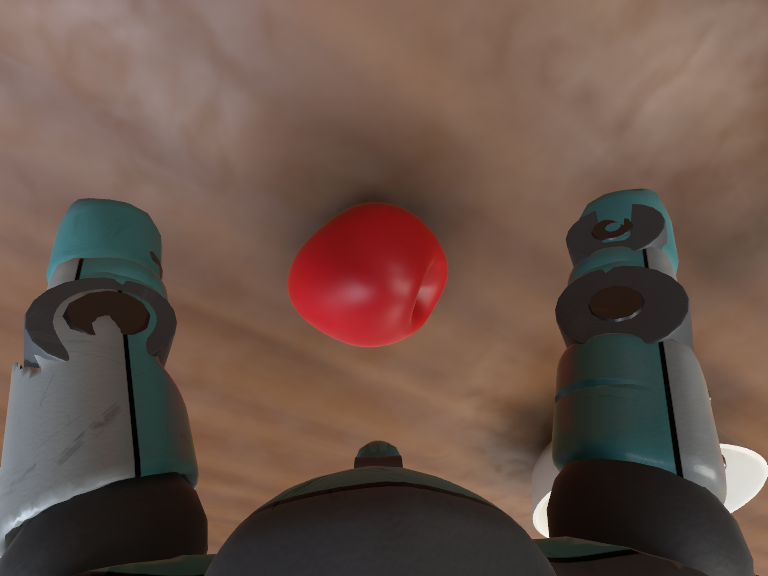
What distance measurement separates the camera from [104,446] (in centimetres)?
5.1

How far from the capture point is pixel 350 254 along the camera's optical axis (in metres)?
0.124

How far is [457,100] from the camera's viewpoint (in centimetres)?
14.1

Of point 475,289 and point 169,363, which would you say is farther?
point 169,363

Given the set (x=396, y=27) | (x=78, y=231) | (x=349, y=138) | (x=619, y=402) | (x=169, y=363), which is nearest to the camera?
(x=619, y=402)

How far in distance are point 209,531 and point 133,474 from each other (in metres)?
0.411

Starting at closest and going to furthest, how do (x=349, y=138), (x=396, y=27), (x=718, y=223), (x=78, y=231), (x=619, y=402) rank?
(x=619, y=402) → (x=78, y=231) → (x=396, y=27) → (x=349, y=138) → (x=718, y=223)

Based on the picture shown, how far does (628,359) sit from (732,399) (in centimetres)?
30.2

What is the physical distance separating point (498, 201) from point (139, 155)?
0.518 ft

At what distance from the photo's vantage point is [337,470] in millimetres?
302

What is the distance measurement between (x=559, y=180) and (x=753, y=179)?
3.59 inches

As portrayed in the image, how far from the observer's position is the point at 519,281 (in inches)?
7.60

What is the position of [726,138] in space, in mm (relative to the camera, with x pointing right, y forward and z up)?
(148, 153, 64)

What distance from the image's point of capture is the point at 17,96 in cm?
13.5

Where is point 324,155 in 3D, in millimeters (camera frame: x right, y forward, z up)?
(-25, 151, 57)

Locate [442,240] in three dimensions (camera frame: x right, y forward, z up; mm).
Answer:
(29, 177, 24)

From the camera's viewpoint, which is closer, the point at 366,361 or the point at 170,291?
the point at 170,291

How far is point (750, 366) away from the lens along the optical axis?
0.790ft

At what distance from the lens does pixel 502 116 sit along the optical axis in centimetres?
14.5

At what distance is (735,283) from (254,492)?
385mm

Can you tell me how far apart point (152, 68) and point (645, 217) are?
0.168 meters

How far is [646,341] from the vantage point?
0.063 m
